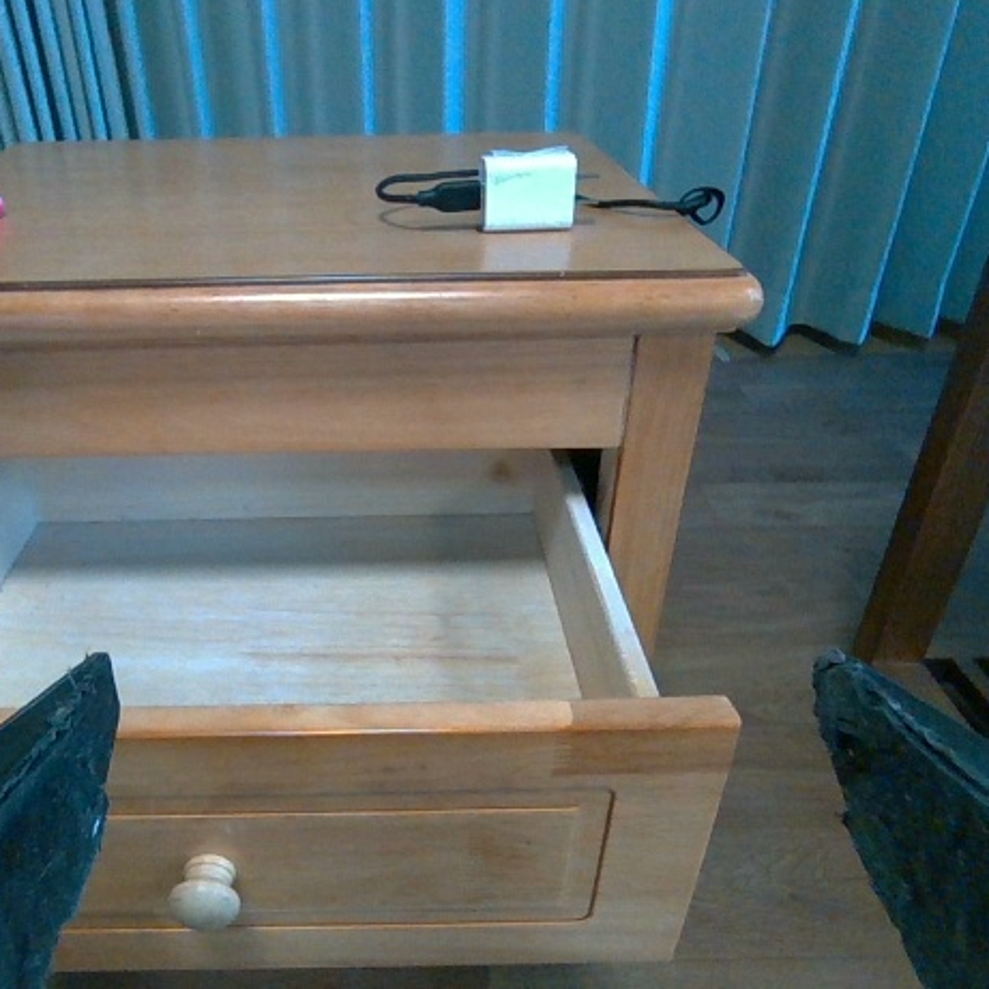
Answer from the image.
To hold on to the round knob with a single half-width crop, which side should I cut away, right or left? Right.
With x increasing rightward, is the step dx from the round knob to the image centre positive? Yes.
